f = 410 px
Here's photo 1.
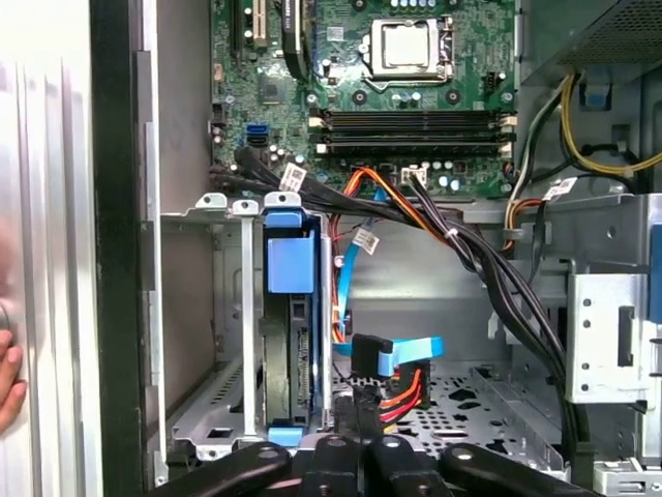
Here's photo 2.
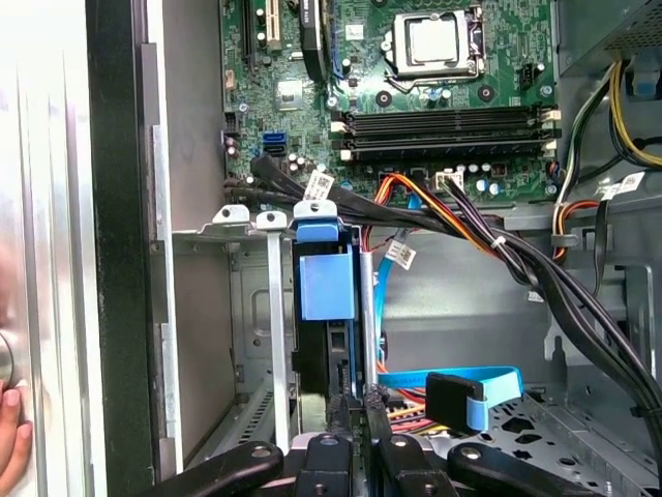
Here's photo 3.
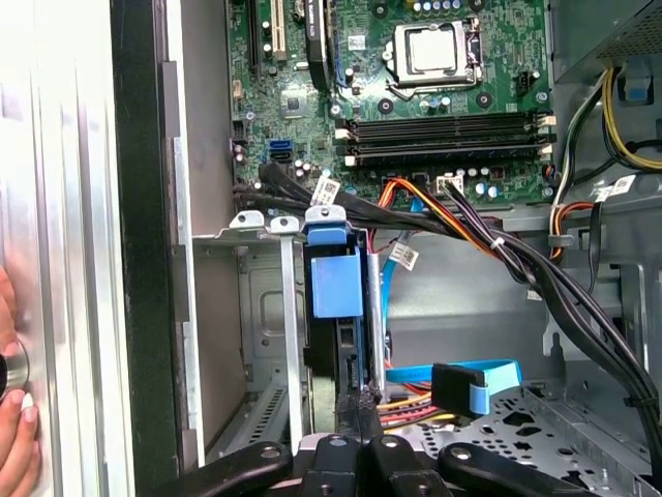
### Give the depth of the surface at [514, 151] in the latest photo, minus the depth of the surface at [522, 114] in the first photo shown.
-49 millimetres

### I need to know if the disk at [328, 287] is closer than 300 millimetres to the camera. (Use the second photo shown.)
yes

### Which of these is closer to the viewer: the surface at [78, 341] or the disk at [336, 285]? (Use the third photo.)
the disk at [336, 285]

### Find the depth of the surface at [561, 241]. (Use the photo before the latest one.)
around 274 millimetres

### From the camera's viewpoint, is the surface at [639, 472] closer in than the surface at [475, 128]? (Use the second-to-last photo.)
yes

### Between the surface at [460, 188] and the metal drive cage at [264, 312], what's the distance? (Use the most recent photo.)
around 179 millimetres

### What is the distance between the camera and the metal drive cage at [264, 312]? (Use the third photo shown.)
around 334 millimetres

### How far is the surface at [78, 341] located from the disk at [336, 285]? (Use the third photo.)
around 284 millimetres

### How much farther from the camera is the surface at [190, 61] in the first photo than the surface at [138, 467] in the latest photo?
128 millimetres

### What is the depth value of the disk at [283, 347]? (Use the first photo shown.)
around 203 millimetres

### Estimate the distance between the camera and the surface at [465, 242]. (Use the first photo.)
around 279 millimetres

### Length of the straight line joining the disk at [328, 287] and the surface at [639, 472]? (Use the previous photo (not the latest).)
around 182 millimetres

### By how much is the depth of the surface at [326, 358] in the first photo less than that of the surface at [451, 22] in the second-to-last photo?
88 millimetres

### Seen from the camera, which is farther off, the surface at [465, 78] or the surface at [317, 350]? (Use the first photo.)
the surface at [465, 78]

